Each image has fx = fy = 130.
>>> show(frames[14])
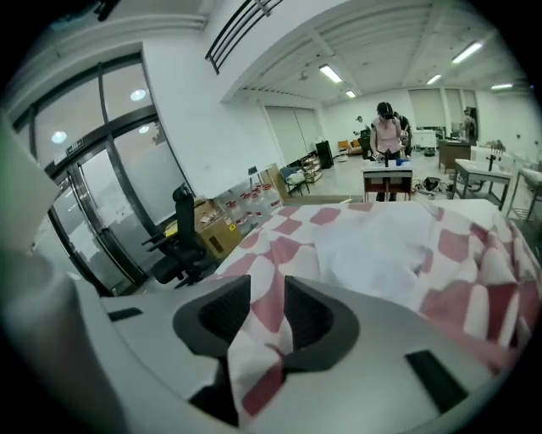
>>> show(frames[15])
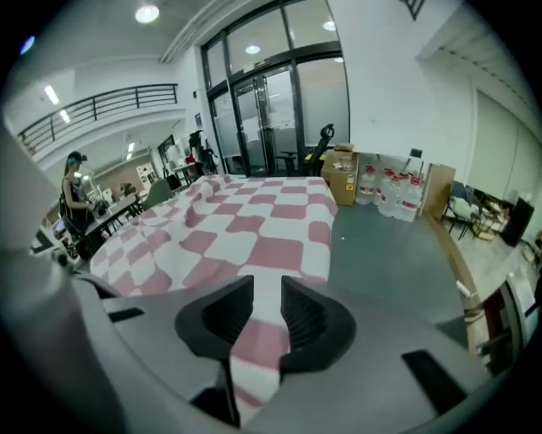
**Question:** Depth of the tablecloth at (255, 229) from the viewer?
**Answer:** The camera is 0.26 metres from the tablecloth at (255, 229).

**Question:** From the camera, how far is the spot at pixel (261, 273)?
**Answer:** It's 0.18 metres away.

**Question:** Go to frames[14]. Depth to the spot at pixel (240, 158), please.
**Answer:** Close to 2.44 metres.

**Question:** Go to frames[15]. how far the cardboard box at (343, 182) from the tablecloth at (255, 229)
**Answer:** Around 1.64 metres, point to point.

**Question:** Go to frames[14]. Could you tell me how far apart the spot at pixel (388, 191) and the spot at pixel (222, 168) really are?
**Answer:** Looks like 2.64 metres.

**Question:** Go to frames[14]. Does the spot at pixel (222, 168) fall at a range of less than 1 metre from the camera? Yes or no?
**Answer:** No

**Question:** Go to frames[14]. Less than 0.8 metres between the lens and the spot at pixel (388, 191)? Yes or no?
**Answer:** No

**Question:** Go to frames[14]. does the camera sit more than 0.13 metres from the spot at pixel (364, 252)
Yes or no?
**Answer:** Yes

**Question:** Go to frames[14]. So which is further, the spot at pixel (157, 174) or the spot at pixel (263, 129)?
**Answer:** The spot at pixel (263, 129).

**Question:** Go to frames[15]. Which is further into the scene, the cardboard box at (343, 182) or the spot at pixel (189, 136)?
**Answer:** The more distant is the spot at pixel (189, 136).

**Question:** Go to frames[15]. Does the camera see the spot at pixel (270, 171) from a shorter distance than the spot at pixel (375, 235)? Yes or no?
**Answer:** No

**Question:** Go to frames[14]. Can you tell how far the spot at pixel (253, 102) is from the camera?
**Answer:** Depth: 2.51 metres.

